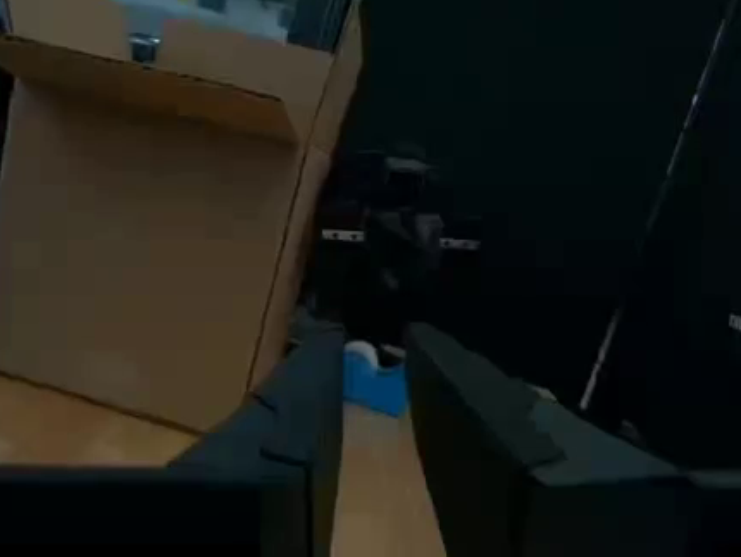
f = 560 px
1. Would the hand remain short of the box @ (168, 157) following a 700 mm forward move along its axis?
No
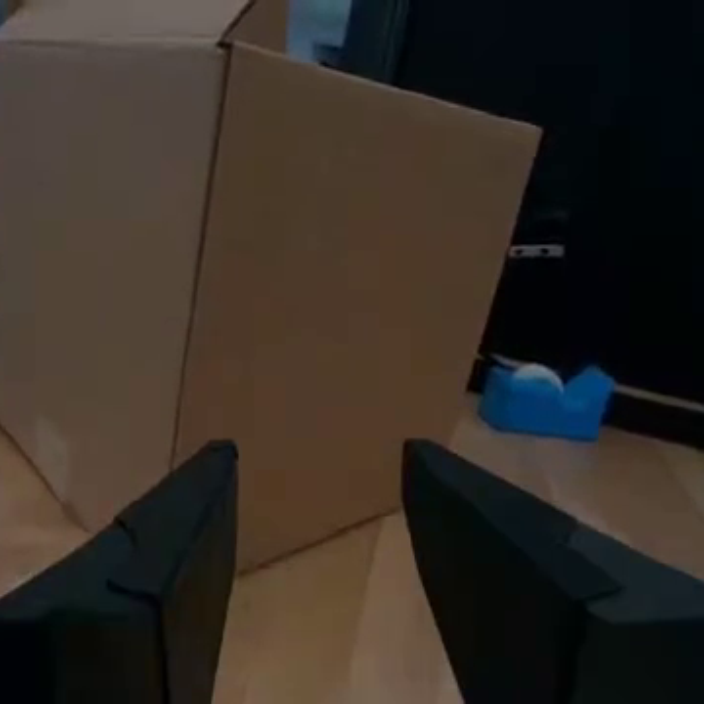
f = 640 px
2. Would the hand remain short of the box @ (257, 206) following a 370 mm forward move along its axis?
No
